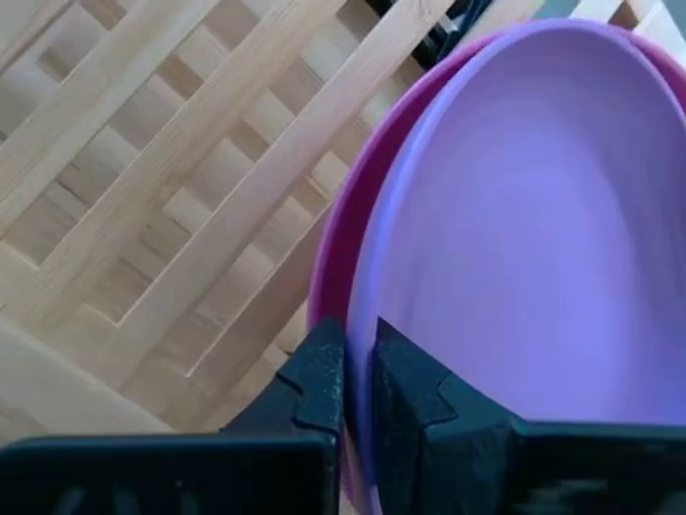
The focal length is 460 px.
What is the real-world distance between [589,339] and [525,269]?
0.043m

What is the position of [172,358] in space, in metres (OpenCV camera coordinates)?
(-0.053, 0.031, 0.140)

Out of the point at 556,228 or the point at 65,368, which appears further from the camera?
the point at 65,368

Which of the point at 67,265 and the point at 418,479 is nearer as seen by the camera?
the point at 418,479

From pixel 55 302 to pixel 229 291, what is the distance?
19.0 centimetres

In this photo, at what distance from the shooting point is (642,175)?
181mm

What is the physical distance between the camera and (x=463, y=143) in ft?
0.445

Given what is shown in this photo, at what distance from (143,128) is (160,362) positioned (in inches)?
7.71

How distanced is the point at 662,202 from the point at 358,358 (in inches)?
6.21

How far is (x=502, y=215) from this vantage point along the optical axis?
0.152m

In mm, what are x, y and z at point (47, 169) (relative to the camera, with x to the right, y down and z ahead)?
(-82, -24, 122)

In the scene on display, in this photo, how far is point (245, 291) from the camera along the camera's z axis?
0.320 meters

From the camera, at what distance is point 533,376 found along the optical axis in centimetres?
16.1

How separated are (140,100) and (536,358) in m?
0.261

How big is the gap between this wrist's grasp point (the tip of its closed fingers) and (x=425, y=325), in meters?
0.033

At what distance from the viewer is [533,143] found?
0.507 feet

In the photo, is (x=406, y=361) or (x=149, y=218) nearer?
(x=406, y=361)

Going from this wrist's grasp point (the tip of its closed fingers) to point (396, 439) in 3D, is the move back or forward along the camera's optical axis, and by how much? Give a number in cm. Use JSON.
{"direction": "back", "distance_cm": 3.7}

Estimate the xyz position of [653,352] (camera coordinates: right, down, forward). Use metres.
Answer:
(0.120, 0.037, 0.187)

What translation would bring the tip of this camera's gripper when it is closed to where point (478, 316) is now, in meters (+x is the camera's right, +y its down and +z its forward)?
(0.040, -0.001, 0.038)

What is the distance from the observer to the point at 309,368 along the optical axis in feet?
0.250

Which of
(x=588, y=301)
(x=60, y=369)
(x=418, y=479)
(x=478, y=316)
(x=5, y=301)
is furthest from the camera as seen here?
(x=60, y=369)

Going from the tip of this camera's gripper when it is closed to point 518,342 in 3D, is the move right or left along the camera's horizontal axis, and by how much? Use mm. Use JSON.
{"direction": "right", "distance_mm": 55}

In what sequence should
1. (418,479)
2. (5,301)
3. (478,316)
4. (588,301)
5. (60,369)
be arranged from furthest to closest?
(60,369) > (588,301) > (478,316) > (5,301) > (418,479)

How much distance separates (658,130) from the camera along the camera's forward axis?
0.575 feet

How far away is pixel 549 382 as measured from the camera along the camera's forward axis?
16.4 centimetres

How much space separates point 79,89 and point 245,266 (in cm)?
20.3
